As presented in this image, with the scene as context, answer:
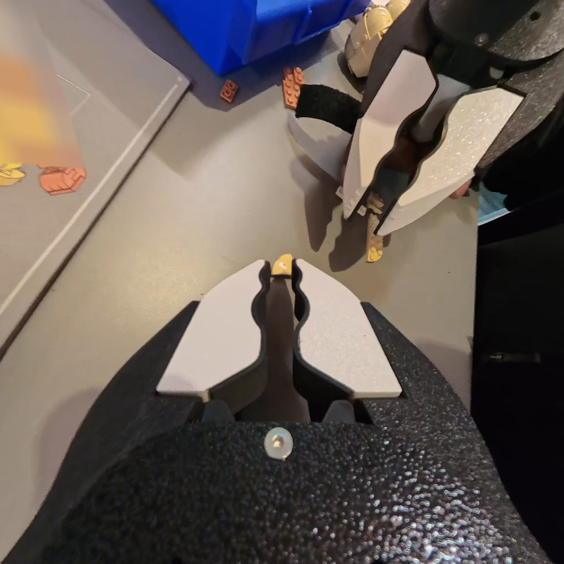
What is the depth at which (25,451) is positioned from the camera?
90mm

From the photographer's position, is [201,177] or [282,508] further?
[201,177]

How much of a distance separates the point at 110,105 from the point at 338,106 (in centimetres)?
14.5

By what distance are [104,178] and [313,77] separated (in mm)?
213

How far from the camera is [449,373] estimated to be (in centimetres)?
21.5

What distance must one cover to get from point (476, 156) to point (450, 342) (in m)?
0.17

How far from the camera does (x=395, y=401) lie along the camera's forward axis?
0.06 m

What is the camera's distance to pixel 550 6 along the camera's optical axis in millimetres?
113

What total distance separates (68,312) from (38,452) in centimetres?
5.5

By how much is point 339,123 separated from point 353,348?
0.17m

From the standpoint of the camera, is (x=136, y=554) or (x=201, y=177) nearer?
(x=136, y=554)

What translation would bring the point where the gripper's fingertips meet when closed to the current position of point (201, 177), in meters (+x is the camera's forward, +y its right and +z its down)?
(0.007, -0.050, -0.055)

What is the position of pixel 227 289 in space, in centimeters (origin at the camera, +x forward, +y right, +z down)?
(10.1, -2.3, 0.3)

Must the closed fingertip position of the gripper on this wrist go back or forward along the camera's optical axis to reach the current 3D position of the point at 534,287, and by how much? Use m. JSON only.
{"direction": "forward", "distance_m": 0.081}

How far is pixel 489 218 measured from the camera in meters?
0.33

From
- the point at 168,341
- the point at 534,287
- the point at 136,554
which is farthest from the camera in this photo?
the point at 534,287

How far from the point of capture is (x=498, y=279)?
0.26 m

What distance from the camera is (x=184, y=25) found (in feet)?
0.52

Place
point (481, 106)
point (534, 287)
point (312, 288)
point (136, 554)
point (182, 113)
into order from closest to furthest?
1. point (136, 554)
2. point (312, 288)
3. point (481, 106)
4. point (182, 113)
5. point (534, 287)

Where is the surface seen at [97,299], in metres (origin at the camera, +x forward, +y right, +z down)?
(0.111, -0.087, 0.008)

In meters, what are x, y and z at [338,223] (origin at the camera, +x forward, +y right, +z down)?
(0.196, 0.046, -0.049)

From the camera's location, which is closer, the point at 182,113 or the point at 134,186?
the point at 134,186

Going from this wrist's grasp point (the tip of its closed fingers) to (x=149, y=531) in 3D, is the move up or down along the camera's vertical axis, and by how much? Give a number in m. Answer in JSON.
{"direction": "down", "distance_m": 0.051}

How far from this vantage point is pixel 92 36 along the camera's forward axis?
135mm

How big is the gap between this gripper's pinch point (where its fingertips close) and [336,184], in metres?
0.11

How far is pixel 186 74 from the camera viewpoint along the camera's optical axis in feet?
0.51

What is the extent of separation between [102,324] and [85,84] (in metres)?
0.13
